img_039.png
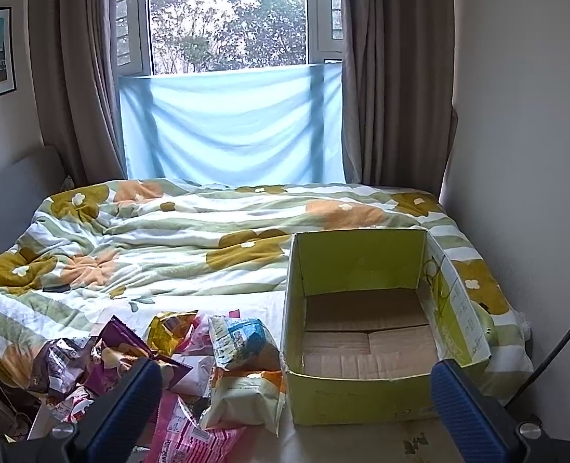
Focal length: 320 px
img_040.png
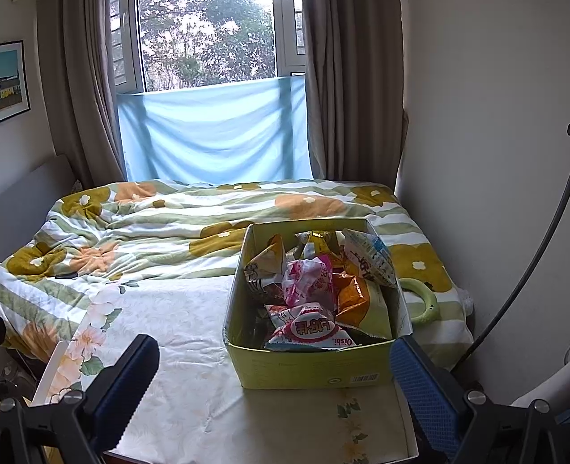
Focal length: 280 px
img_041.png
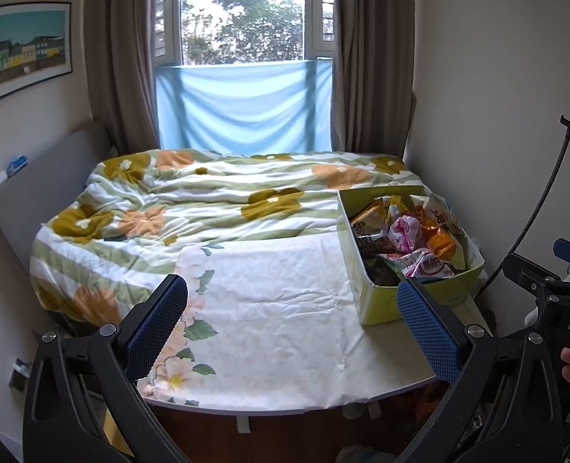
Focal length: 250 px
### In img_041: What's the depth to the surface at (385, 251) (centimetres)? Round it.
45cm

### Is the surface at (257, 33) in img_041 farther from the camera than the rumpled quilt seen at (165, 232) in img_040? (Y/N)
Y

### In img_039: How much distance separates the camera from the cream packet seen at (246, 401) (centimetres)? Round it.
35cm

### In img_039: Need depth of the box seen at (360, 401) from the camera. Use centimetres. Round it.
30cm

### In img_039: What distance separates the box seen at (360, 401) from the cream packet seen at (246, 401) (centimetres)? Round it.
14cm

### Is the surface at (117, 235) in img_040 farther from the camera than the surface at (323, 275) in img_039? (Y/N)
Y

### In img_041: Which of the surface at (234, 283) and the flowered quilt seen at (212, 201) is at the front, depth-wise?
the surface at (234, 283)

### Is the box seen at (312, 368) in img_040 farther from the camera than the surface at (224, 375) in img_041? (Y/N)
N

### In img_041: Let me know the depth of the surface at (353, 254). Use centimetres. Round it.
47cm

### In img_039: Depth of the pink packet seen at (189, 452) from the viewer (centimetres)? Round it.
30cm

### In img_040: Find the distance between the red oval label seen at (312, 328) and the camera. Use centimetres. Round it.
30cm

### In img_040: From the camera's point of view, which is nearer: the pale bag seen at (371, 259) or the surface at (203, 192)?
the pale bag seen at (371, 259)

